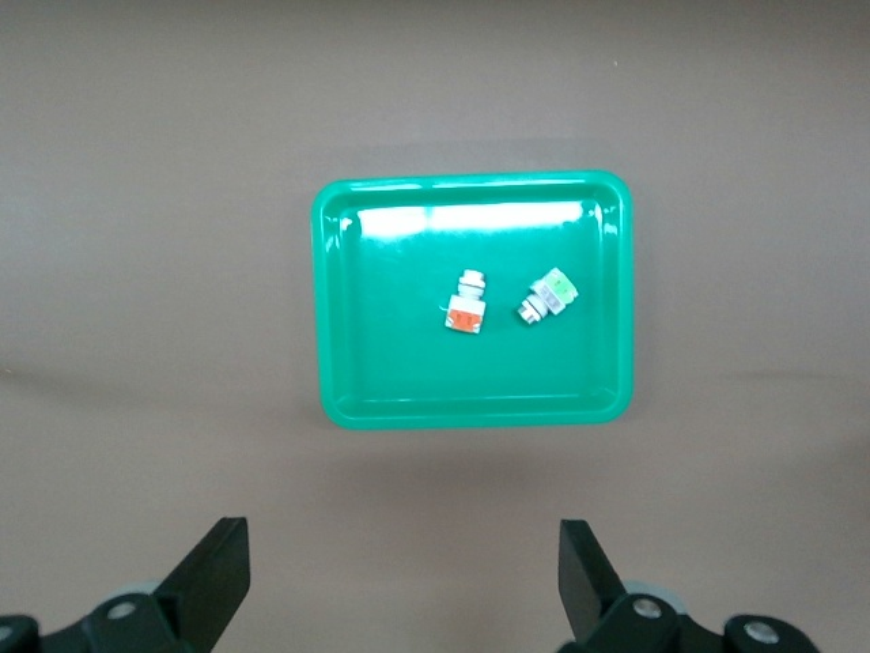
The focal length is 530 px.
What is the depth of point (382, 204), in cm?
56.8
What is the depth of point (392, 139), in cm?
56.5
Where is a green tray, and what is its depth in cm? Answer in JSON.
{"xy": [394, 241], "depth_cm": 57.5}
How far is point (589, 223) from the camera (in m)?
0.567
